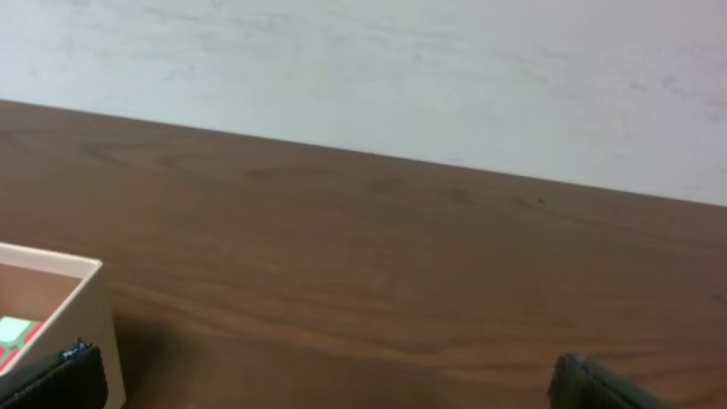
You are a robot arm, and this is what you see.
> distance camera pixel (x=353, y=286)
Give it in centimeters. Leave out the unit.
38.3
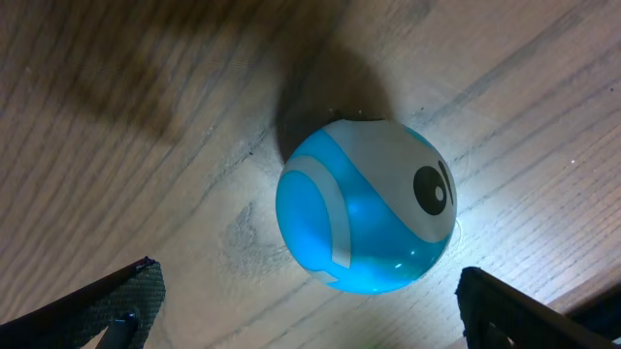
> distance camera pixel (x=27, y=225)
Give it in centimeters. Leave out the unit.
13.9
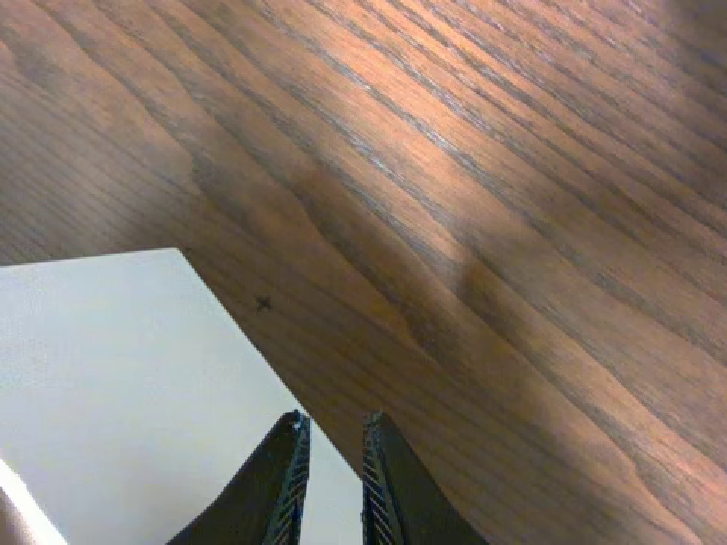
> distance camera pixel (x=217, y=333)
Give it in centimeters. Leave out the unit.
15.9
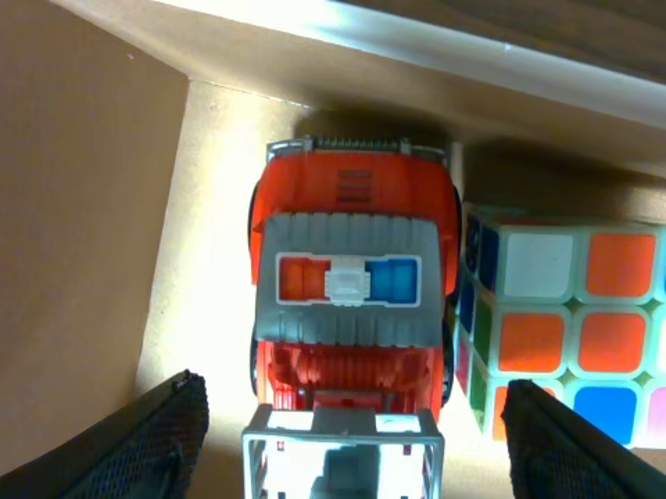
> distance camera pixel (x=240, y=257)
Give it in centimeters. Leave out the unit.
17.1
